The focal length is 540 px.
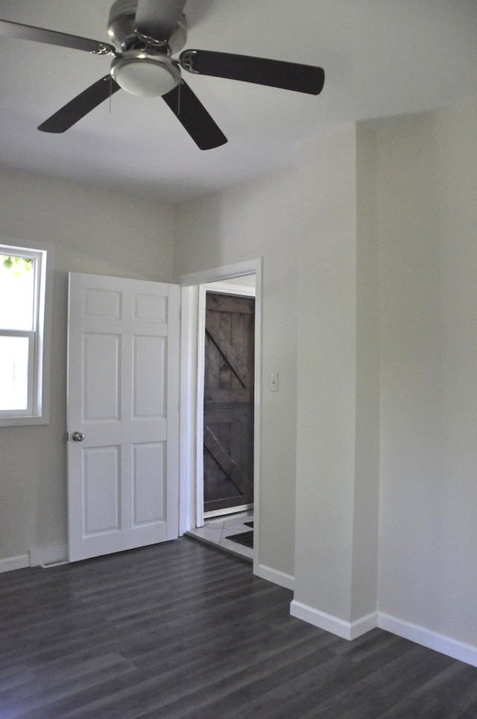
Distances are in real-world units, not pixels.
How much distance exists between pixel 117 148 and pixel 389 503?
106 inches

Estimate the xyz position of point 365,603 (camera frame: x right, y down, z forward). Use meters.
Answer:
(0.70, 1.33, 2.96)

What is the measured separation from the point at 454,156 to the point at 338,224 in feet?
2.17

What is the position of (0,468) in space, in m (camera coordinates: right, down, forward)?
(-1.64, 0.75, 3.72)

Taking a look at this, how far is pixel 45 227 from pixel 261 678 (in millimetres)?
3234

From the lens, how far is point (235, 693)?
2.37 m

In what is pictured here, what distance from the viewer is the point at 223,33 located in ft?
7.27

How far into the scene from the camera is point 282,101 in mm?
2738

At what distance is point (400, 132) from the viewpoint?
9.81 feet

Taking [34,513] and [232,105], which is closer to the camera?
[232,105]

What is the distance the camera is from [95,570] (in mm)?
3811

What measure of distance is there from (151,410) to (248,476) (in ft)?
5.23

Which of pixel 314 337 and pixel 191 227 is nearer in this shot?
pixel 314 337

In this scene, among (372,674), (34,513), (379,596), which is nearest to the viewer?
(372,674)

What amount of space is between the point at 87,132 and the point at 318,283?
1615 mm

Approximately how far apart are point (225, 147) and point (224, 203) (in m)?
0.84

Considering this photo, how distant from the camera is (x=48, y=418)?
12.8ft

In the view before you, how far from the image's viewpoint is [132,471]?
13.8ft

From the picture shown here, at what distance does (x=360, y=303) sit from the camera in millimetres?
2947

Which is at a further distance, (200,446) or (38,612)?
(200,446)

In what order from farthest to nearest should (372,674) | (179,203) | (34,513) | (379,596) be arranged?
(179,203) → (34,513) → (379,596) → (372,674)

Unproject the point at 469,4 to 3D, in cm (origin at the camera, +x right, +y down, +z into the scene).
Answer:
(86, -131, 201)

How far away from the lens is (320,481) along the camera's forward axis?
3.07 m
